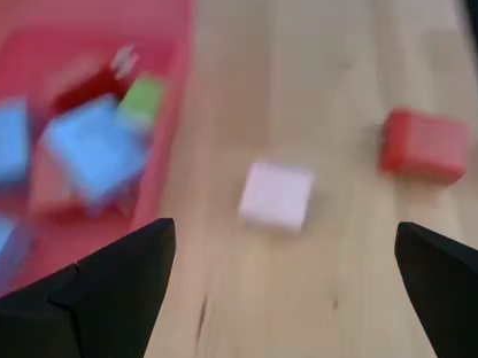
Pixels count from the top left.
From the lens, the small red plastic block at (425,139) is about 27.3 cm away.
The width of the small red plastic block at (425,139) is 5.9 cm.
